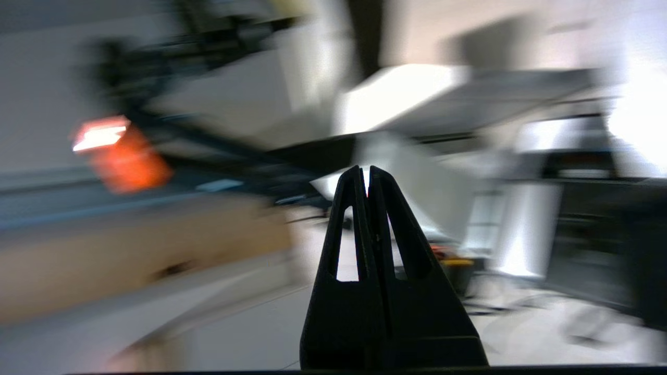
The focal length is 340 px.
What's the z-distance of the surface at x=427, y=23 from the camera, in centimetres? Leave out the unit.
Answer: 63.7
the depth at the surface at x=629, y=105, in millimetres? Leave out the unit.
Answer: 406
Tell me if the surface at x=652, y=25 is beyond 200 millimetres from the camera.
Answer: yes
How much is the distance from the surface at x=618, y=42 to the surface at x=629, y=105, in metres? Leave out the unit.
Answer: 0.078
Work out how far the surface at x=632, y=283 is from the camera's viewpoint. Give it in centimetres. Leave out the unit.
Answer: 37.5
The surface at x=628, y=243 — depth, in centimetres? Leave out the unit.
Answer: 38.0
